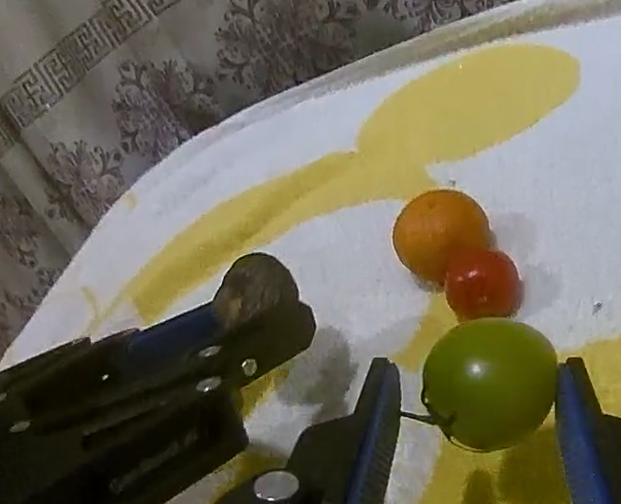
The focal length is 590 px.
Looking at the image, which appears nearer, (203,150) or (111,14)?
(203,150)

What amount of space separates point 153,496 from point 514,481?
0.103 metres

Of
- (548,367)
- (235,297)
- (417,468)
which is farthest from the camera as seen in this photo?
(235,297)

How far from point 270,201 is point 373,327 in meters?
0.151

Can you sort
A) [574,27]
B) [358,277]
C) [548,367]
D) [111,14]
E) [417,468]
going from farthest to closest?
1. [111,14]
2. [574,27]
3. [358,277]
4. [417,468]
5. [548,367]

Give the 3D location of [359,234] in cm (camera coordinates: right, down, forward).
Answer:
(2.5, -0.9, 29.4)

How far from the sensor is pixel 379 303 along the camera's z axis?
251mm

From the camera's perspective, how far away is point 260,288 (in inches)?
8.29

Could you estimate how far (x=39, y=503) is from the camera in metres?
0.106

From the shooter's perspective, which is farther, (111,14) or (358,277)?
(111,14)

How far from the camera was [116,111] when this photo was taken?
2.123 ft

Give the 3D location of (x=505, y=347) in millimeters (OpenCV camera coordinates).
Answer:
(39, 20, 112)

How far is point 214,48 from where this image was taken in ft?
1.900

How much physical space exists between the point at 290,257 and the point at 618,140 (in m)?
0.179

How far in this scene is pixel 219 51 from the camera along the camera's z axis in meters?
0.581

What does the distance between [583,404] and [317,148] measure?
32.5 cm

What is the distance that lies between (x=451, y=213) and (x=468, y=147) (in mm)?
86

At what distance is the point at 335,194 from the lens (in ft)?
1.106

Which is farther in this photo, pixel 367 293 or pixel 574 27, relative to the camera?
pixel 574 27

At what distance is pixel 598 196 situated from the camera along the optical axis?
21.2 cm

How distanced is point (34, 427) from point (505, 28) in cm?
37.0

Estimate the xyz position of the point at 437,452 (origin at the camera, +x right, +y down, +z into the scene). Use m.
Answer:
(0.039, 0.066, 0.181)

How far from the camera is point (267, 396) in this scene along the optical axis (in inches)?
9.98
